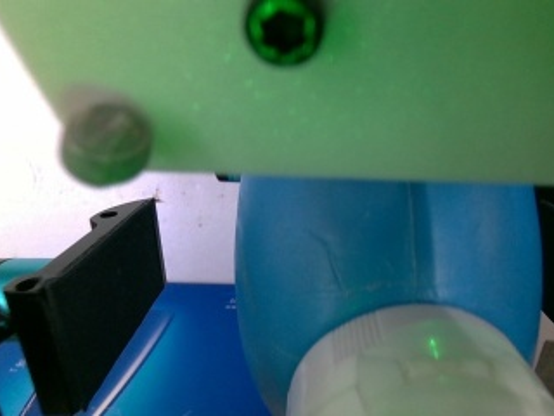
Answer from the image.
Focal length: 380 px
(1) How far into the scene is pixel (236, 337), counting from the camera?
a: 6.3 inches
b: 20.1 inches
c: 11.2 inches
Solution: c
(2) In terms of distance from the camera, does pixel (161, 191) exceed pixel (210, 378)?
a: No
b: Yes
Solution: b
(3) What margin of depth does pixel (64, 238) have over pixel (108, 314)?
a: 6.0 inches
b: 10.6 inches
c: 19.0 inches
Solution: b
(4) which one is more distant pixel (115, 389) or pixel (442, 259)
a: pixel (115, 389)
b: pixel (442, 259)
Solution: a
